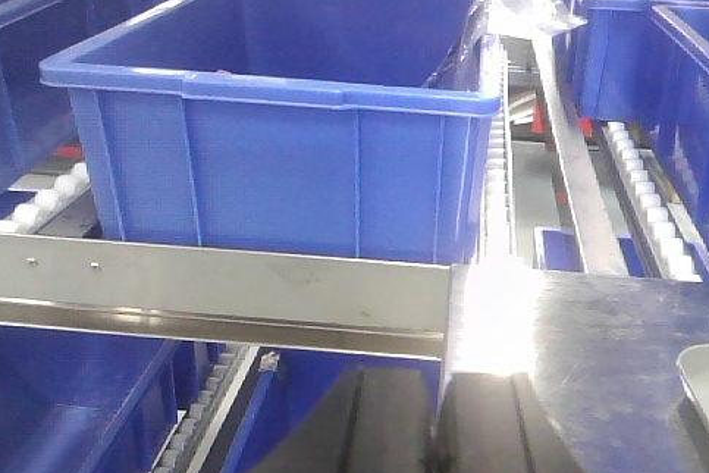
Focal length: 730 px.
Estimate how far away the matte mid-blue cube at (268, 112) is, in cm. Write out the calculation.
Actual size ≈ 31.3 cm
Endpoints: (73, 98), (487, 129)
Apparent size = √((487 − 73)² + (129 − 98)²) = 415 px
Depth = focal length × actual size ÷ apparent size = 730 × 31.3 ÷ 415 = 55.1 cm
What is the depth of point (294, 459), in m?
0.091
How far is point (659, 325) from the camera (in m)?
0.508
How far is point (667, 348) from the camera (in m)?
0.477
